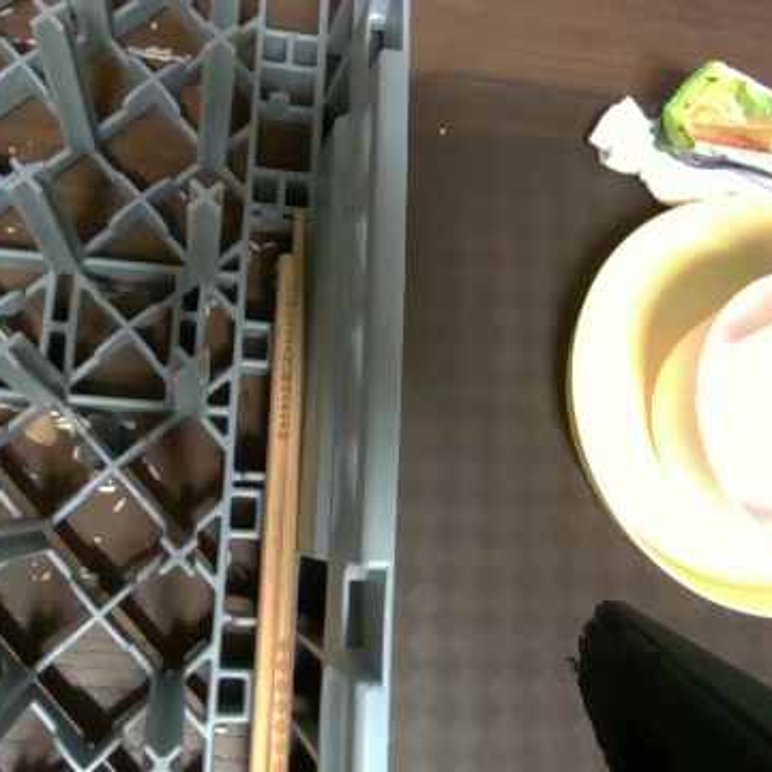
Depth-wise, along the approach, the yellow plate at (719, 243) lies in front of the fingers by 250 millimetres.
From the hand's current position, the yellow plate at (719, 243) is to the right.
